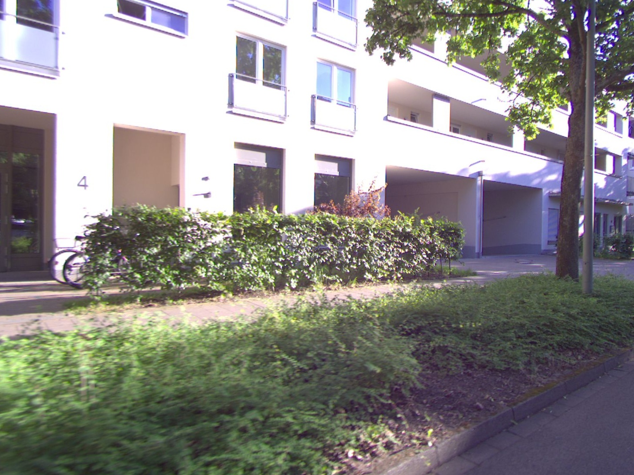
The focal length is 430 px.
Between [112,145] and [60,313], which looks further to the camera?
[112,145]

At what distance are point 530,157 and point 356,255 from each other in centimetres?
1662

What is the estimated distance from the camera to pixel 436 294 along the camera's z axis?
629 cm

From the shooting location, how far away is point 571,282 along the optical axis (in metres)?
7.15

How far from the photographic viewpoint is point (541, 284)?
6860 millimetres

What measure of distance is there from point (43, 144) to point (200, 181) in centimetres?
413

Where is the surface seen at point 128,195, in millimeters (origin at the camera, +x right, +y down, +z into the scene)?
(-5459, -1171, 12803)

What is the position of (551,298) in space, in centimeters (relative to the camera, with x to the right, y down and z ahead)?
(325, 82, 578)

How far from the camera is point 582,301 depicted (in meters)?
5.75

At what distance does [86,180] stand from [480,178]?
15.9 meters

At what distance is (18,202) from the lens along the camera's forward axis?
11.4 m

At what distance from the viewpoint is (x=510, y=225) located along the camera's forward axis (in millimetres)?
24846

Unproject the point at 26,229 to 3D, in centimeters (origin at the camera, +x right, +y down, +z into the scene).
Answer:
(-749, -20, 1158)

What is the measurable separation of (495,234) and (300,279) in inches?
758

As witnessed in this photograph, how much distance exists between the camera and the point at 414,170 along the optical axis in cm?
1795

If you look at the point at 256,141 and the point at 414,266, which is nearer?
the point at 414,266

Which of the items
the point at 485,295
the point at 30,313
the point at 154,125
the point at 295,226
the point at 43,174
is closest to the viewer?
the point at 485,295

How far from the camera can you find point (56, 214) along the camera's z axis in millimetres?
9838

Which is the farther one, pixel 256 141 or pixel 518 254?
pixel 518 254

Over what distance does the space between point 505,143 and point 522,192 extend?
9.89 feet

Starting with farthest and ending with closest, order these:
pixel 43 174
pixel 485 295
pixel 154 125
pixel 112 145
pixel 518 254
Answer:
pixel 518 254 > pixel 112 145 > pixel 43 174 > pixel 154 125 > pixel 485 295

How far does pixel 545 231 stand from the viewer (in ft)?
76.4

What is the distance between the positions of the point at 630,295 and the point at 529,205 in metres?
19.2
